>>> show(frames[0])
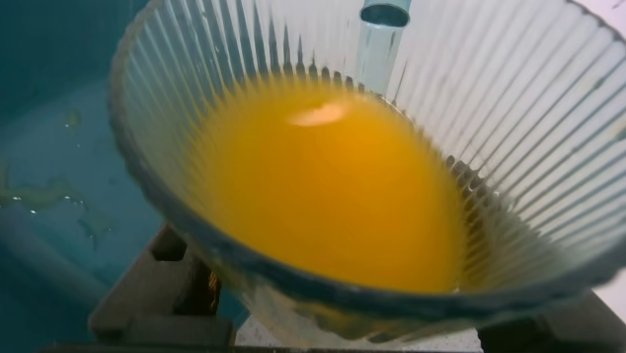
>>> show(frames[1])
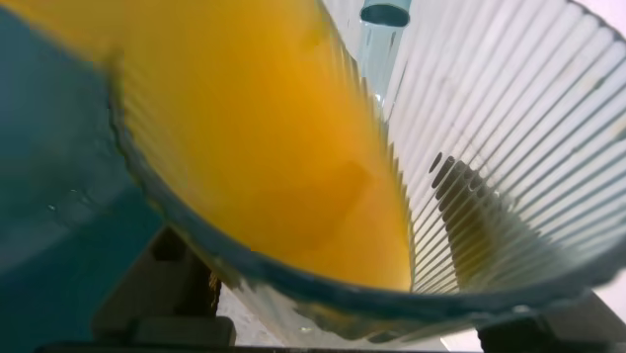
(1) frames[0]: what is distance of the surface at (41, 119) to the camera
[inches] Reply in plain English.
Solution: In camera coordinates, the surface at (41, 119) has a depth of 8.6 inches.
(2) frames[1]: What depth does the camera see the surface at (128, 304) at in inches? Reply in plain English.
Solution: The distance between the camera and the surface at (128, 304) comes out to 2.6 inches.
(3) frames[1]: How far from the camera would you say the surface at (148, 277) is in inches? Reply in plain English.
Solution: The z-distance from the camera to the surface at (148, 277) is 2.9 inches.
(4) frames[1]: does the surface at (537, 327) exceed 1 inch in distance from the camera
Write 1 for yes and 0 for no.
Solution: 1
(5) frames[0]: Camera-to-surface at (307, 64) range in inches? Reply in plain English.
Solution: Looking through the camera, the surface at (307, 64) is about 5.6 inches away.
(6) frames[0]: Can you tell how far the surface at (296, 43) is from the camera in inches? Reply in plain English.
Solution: The distance between the camera and the surface at (296, 43) comes out to 5.3 inches.
